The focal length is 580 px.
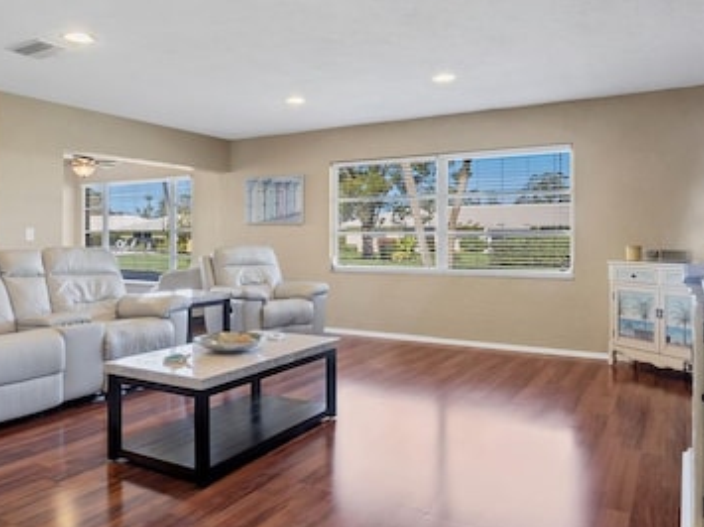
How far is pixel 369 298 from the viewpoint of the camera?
21.5 feet

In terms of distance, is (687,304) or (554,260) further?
(554,260)

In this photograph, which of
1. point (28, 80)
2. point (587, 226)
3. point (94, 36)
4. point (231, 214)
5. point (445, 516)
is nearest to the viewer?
point (445, 516)

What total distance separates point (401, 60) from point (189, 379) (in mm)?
2668

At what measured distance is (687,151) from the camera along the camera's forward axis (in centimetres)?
491

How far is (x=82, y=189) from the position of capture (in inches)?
366

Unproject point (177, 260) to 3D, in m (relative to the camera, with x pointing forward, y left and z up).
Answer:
(8.60, 2.64, 0.06)

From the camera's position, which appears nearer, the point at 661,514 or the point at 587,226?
the point at 661,514

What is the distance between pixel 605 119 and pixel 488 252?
162 centimetres

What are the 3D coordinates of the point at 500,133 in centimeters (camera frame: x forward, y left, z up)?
(572, -145, 129)

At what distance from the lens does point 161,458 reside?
2.76 m

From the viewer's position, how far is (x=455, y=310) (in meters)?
6.05

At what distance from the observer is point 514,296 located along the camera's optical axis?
227 inches

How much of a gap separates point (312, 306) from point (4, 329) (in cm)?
262

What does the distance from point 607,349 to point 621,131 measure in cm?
193

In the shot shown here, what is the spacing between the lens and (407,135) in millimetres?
6219

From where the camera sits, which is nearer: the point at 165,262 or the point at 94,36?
the point at 94,36

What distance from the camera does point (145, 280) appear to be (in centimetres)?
896

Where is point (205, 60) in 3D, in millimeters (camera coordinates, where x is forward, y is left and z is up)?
(4001, 1050, 1453)

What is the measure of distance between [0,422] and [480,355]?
3.88 meters

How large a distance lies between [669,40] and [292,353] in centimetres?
305

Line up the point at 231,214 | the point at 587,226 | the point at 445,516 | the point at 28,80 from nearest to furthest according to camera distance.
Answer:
the point at 445,516
the point at 28,80
the point at 587,226
the point at 231,214

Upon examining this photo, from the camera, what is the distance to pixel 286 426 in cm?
322
